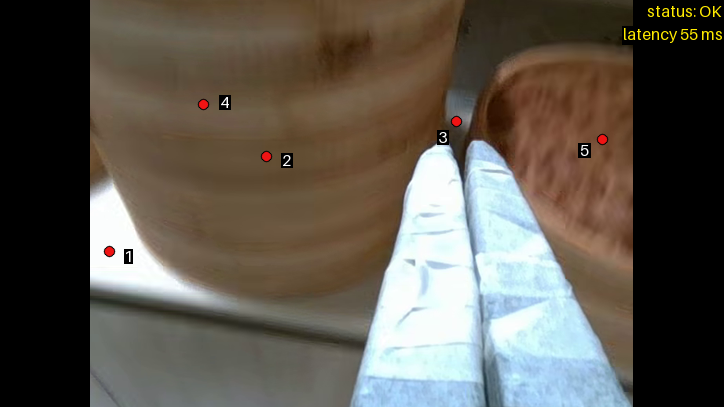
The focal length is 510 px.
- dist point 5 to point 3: 21cm
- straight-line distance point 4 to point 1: 24cm
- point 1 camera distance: 44cm
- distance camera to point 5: 39cm
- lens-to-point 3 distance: 57cm
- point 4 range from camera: 26cm
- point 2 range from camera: 28cm
